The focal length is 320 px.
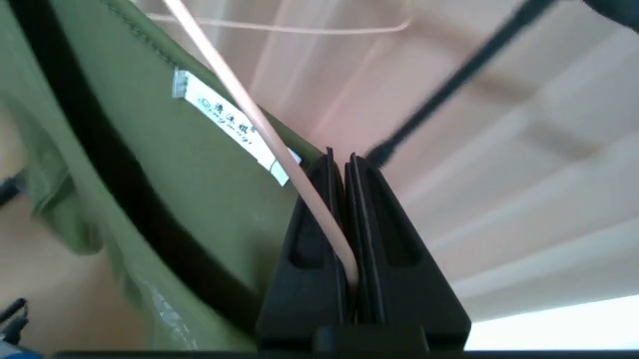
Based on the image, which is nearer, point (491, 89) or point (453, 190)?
point (491, 89)

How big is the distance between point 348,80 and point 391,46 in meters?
0.115

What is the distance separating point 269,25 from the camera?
618mm

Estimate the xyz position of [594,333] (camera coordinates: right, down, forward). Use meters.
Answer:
(0.708, 0.393, 0.818)

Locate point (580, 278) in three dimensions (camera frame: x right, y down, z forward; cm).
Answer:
(66.0, 24.8, 80.3)

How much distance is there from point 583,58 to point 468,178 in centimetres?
35.7

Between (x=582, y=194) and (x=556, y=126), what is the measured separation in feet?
0.627

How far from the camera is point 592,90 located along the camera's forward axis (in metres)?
0.573

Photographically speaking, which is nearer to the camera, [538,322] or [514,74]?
[514,74]

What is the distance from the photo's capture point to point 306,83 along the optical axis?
70.5cm

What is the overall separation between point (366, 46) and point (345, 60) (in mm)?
52

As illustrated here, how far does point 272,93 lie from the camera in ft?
2.460

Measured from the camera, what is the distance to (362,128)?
0.764 m

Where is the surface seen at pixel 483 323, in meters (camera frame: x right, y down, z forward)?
(0.551, 0.477, 1.066)

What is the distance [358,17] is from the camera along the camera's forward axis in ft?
1.845

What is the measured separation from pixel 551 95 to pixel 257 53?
0.578 metres

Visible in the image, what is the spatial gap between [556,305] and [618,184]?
1.407ft

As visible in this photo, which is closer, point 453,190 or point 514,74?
point 514,74

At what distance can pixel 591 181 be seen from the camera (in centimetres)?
69.4

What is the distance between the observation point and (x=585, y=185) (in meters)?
0.703

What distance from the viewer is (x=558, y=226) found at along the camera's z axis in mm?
775
